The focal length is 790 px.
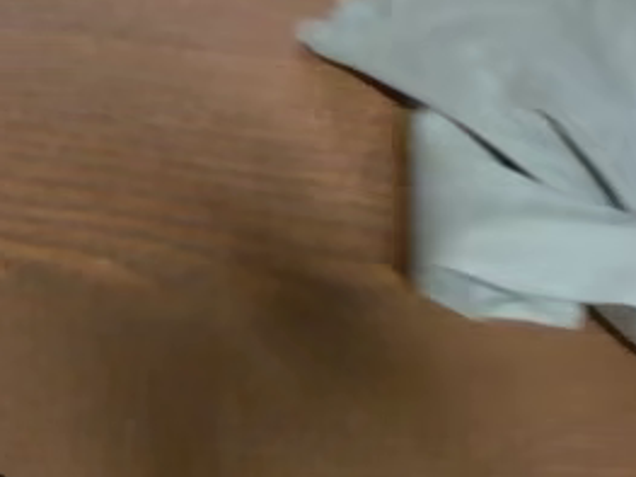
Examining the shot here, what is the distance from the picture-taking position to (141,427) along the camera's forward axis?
1.058 ft

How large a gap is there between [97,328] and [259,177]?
0.10 metres

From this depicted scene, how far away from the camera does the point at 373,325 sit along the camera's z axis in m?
0.35

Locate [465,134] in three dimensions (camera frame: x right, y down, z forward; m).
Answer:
(0.080, -0.056, 0.417)

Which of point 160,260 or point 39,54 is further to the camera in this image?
point 39,54

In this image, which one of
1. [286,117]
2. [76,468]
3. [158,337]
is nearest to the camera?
[76,468]

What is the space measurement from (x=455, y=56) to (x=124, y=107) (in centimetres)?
18.4

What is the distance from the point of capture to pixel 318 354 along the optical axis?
1.136 ft

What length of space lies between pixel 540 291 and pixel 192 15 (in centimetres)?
23.9

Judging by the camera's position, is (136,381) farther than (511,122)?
No

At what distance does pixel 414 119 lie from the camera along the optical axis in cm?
41.9

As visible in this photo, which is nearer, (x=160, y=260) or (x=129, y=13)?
(x=160, y=260)

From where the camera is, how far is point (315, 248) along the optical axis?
14.66 inches

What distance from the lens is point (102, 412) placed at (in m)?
0.32

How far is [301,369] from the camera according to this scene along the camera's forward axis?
0.34 meters

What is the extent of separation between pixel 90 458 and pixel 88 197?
0.12 m

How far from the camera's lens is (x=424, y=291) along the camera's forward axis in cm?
36.7

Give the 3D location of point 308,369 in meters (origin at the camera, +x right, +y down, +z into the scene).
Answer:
(-0.003, 0.056, 0.342)

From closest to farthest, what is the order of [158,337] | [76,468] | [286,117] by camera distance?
[76,468]
[158,337]
[286,117]

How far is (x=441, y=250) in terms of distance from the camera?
0.38 metres

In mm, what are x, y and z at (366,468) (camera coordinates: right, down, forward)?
(21, 94, 323)

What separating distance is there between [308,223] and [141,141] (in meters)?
0.09

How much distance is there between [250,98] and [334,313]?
129 millimetres
